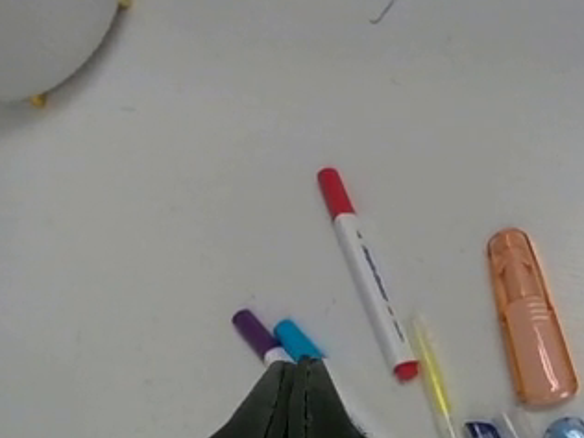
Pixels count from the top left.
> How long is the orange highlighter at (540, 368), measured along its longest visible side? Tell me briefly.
Measured end to end, the orange highlighter at (540, 368) is approximately 85 millimeters.
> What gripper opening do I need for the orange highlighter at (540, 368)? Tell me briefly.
The orange highlighter at (540, 368) is roughly 25 millimeters across.
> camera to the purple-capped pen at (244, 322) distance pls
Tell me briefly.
The estimated depth of the purple-capped pen at (244, 322) from the camera is 389 millimeters.
